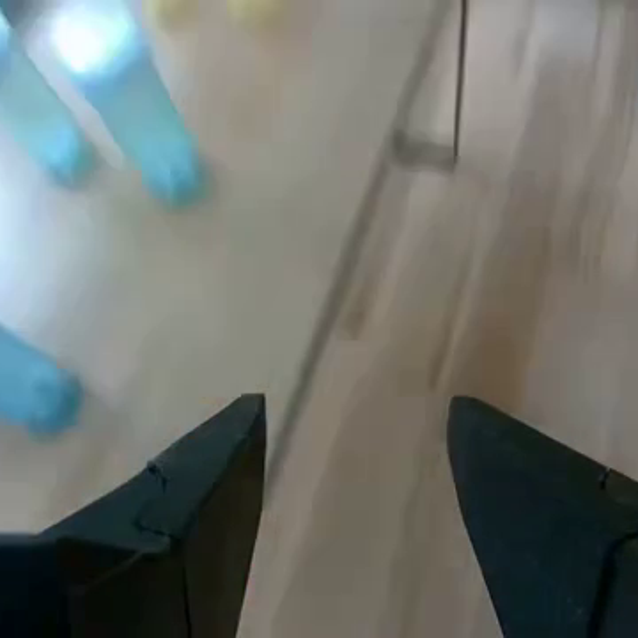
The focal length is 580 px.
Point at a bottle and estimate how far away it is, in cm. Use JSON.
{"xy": [101, 45], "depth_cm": 16.4}
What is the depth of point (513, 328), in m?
0.32
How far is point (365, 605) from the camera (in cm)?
27.3
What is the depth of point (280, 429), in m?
0.17
